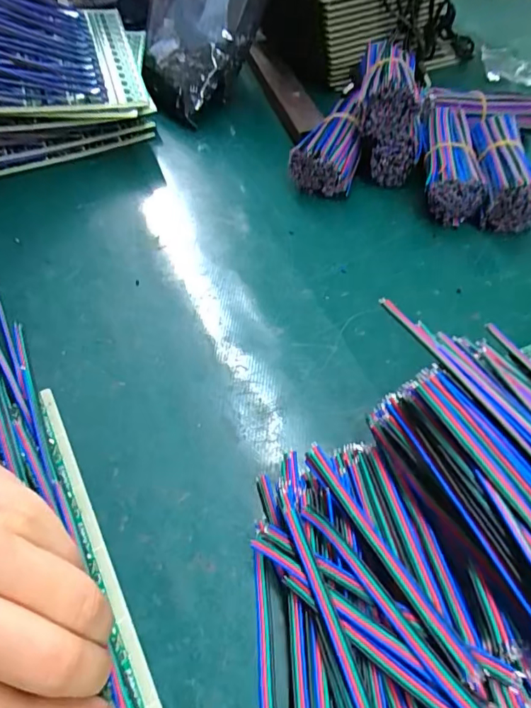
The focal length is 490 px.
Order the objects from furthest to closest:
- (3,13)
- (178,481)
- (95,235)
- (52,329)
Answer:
(3,13) → (95,235) → (52,329) → (178,481)

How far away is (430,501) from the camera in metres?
0.185

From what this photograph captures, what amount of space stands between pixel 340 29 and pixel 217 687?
0.525 m

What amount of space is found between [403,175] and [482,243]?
0.084 m

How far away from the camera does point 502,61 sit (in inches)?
19.97

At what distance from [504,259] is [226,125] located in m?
0.280

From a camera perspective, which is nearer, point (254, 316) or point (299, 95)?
point (254, 316)

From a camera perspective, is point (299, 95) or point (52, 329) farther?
point (299, 95)

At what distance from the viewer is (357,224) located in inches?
14.32

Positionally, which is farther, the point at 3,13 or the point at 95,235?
the point at 3,13

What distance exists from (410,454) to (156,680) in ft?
0.425

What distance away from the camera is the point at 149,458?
24.8cm

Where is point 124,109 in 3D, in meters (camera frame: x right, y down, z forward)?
(-0.114, -0.198, 0.394)

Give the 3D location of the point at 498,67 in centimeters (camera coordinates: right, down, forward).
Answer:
(24.3, -29.9, 50.7)

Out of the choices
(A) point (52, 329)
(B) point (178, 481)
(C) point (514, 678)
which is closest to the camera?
(C) point (514, 678)

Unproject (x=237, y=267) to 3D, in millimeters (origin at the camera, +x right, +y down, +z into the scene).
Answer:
(-19, -60, 337)

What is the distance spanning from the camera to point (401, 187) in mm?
385

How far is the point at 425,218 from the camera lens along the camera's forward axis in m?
0.359

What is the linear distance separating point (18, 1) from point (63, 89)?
0.359 feet

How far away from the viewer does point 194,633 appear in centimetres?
19.5

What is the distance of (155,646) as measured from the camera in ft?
0.631

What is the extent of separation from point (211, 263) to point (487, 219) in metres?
0.199

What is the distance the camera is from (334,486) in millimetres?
202
